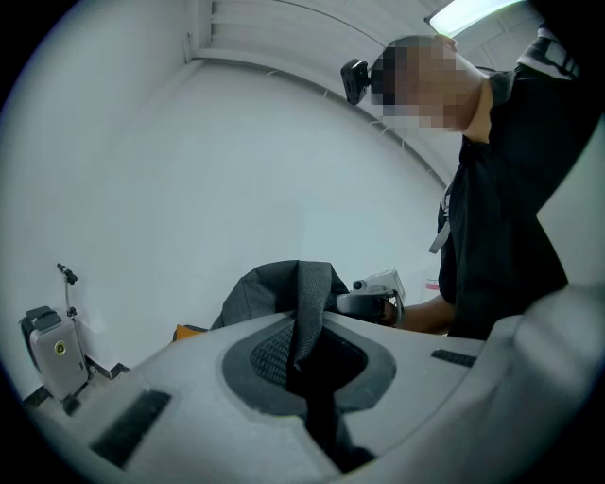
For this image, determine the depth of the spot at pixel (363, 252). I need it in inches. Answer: Close to 38.5 in.
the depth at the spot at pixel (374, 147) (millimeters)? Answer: Looks like 1150 mm.
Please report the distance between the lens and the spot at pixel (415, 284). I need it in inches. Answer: Approximately 47.2 in.
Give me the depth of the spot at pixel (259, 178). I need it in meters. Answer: It's about 0.771 m away.
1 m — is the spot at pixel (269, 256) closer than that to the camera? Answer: yes
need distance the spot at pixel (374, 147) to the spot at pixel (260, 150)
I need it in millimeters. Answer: I'd say 1081 mm.
